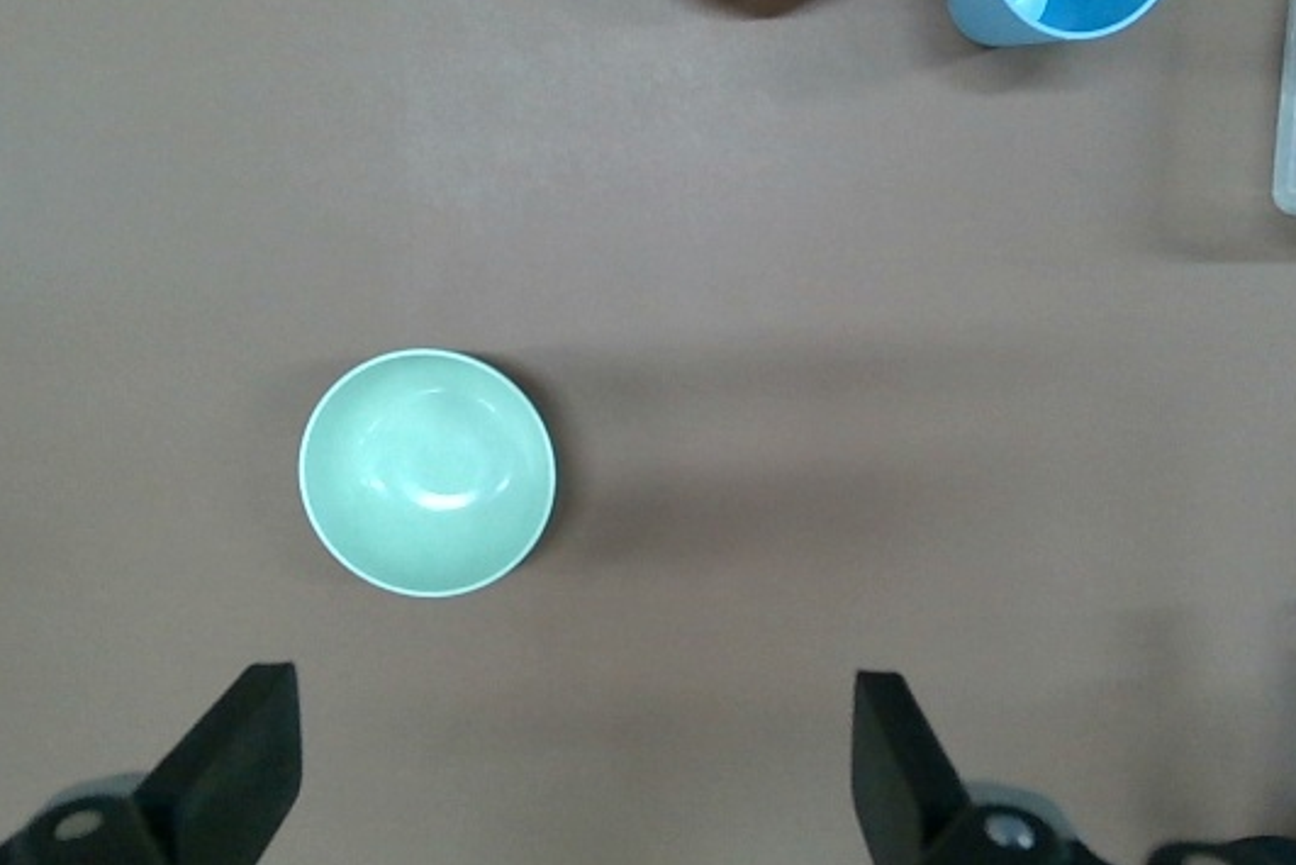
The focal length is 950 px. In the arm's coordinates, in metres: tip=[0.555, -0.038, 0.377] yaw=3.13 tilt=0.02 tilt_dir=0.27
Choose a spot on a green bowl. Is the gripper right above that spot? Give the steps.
Green bowl: at (427, 454)
Spot straight below the gripper: (636, 371)
Offset right in the picture: about -0.120 m
Offset up in the picture: about -0.046 m
Picture right, in the arm's axes = (cos(yaw), sin(yaw)) = (cos(3.13), sin(3.13)) = (-1.000, 0.012)
Picture up, in the arm's axes = (-sin(yaw), cos(yaw)) = (-0.012, -1.000)
Move = offset right * picture right + offset up * picture up = -0.120 * (-1.000, 0.012) + (-0.046) * (-0.012, -1.000) = (0.121, 0.045) m
New position = tip + move = (0.555, -0.038) + (0.121, 0.045) = (0.676, 0.007) m
Distance to move = sqrt(0.121^2 + 0.045^2) = 0.129 m
Lined up (within 0.02 m)? 0.129 >= 0.02, so no
